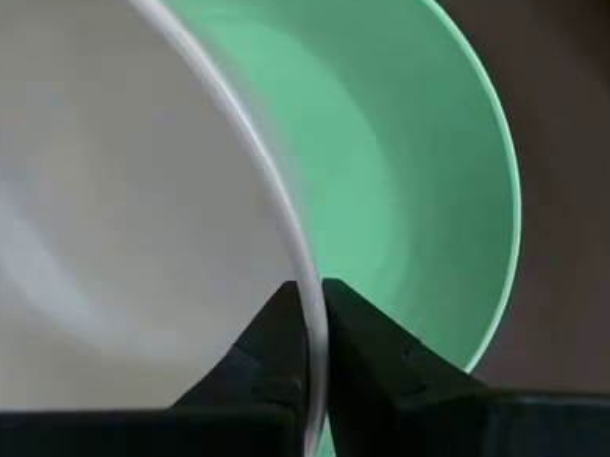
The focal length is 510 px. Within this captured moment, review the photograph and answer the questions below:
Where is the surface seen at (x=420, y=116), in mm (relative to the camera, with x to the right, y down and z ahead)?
(51, -50, 229)

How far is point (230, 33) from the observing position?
24.9cm

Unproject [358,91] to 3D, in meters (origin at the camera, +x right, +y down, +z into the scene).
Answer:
(0.025, -0.065, 0.242)

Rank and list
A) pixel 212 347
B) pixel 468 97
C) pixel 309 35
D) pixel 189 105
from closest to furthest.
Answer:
1. pixel 189 105
2. pixel 212 347
3. pixel 468 97
4. pixel 309 35

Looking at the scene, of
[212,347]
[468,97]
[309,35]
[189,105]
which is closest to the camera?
[189,105]

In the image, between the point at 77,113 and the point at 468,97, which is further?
the point at 468,97

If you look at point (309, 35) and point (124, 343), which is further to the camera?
point (309, 35)

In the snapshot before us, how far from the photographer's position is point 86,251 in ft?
0.57

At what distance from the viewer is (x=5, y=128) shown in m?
0.15

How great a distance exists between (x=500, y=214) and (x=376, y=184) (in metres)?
0.06

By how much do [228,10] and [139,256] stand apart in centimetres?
13.7

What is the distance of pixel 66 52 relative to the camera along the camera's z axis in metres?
0.13

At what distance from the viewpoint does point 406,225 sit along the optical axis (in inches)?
9.91

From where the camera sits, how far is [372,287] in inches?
10.31

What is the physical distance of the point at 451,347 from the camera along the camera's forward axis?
0.757ft

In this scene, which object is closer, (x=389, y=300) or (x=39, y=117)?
(x=39, y=117)

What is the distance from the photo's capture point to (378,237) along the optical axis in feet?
0.84

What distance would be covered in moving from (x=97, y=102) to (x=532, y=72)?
0.18 metres

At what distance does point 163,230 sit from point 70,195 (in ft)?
0.12

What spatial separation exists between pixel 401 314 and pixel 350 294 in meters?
0.17

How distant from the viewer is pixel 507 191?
202 mm

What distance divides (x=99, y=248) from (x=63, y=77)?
0.06 m

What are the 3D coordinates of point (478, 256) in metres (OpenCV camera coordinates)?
(0.073, 0.012, 0.222)
